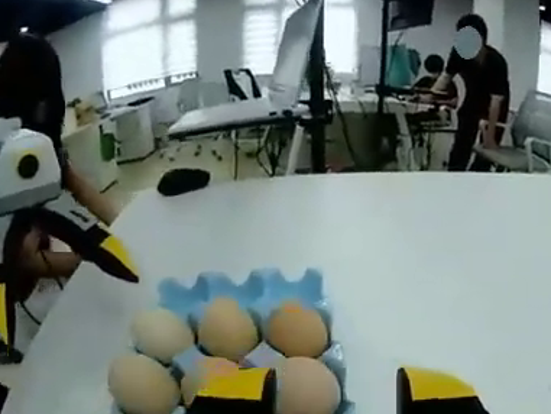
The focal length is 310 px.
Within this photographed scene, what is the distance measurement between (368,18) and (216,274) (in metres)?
4.22

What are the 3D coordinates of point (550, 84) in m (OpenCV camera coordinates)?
(4.099, -2.069, 3.016)

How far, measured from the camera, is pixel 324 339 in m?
0.17

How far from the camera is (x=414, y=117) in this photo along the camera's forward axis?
197.9cm

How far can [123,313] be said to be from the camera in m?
0.26

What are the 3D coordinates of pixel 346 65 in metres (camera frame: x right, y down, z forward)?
(0.848, -1.859, 3.617)

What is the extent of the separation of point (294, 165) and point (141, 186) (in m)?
1.62

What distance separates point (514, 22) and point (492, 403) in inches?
177.58

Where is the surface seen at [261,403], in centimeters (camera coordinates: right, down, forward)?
(-0.7, 5.8, 7.9)

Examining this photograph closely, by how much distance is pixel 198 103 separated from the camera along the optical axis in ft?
12.04

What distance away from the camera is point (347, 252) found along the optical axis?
328 millimetres

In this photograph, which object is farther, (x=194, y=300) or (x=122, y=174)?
(x=122, y=174)

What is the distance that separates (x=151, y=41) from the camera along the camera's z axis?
357.6cm

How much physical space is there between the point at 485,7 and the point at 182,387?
476.6 cm

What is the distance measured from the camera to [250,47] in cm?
366.9

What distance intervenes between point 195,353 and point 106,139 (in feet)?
10.77

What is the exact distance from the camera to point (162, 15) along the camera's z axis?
344.7cm

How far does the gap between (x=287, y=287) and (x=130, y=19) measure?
472.9 cm

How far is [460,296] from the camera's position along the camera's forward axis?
241mm

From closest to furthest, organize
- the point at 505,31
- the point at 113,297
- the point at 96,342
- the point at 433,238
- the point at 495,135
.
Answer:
the point at 96,342
the point at 113,297
the point at 433,238
the point at 495,135
the point at 505,31

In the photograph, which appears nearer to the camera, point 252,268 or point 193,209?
point 252,268

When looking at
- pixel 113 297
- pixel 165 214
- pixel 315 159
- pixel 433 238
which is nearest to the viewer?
pixel 113 297

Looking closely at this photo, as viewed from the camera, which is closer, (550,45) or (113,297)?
(113,297)
